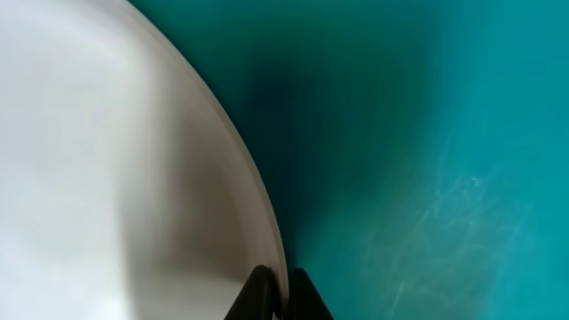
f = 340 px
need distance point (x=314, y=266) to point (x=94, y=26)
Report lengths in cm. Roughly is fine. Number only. 9
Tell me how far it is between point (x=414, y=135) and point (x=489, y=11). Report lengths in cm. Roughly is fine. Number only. 3
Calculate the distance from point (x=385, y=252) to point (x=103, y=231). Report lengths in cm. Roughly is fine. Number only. 9
